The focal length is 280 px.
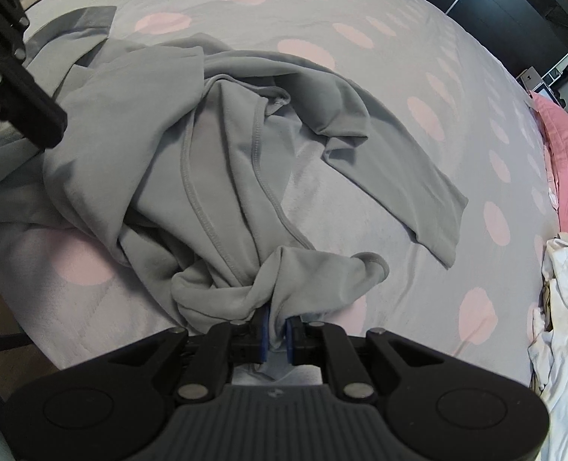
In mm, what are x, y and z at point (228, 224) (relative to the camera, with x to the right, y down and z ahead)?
(-30, -3, 149)

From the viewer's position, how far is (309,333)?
10.6cm

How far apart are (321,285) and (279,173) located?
0.079 meters

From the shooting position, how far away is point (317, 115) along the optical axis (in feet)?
0.781

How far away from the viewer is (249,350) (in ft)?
0.305

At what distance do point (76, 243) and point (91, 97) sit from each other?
103 mm

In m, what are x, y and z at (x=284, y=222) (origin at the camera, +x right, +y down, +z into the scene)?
(0.000, -0.004, 0.167)

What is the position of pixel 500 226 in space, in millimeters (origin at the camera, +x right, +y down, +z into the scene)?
(313, -10, 321)

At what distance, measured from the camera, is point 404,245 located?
0.800 ft

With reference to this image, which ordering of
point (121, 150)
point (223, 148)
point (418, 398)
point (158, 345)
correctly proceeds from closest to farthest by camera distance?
point (418, 398) → point (158, 345) → point (121, 150) → point (223, 148)

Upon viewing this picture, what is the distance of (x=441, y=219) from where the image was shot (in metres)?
0.273

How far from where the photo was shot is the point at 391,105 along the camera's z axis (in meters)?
0.325

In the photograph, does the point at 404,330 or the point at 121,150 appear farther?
the point at 404,330

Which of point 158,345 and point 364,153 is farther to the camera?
point 364,153

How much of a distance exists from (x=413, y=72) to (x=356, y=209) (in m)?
0.348

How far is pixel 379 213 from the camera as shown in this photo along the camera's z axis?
247 mm

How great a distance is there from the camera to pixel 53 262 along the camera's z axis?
150 mm

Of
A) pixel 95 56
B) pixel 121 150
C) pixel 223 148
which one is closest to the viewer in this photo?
pixel 121 150

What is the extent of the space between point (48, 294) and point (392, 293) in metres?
0.268

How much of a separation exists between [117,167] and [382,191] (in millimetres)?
222

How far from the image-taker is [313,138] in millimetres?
255

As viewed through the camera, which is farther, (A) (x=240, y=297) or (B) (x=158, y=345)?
(A) (x=240, y=297)

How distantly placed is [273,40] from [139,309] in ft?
1.119
